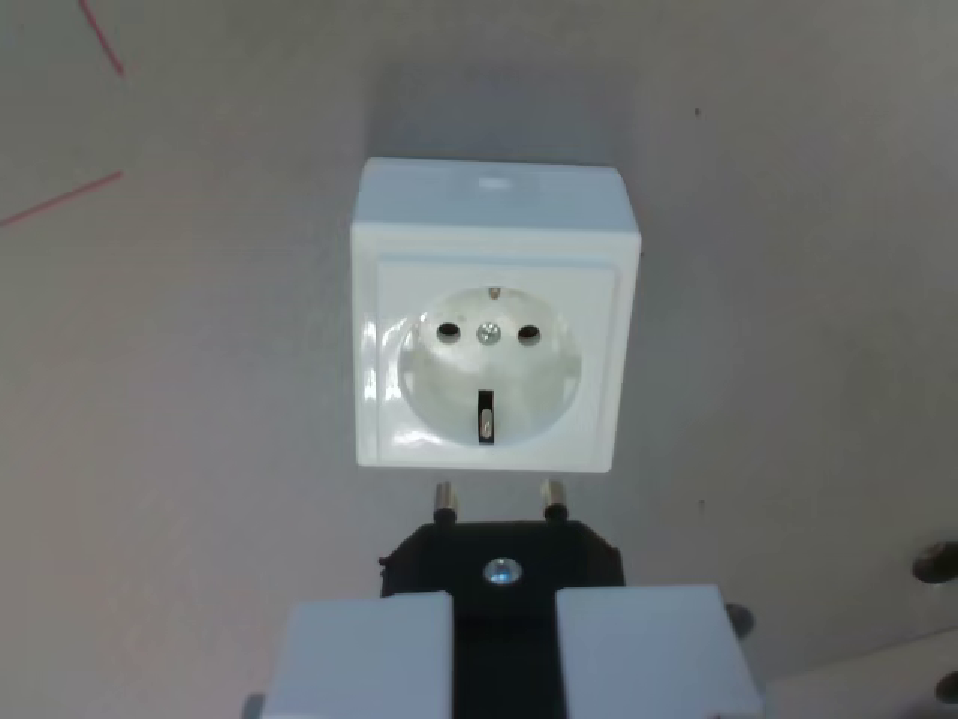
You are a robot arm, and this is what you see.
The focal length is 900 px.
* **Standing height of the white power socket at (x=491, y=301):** 2 inches
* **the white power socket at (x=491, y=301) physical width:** 2 inches
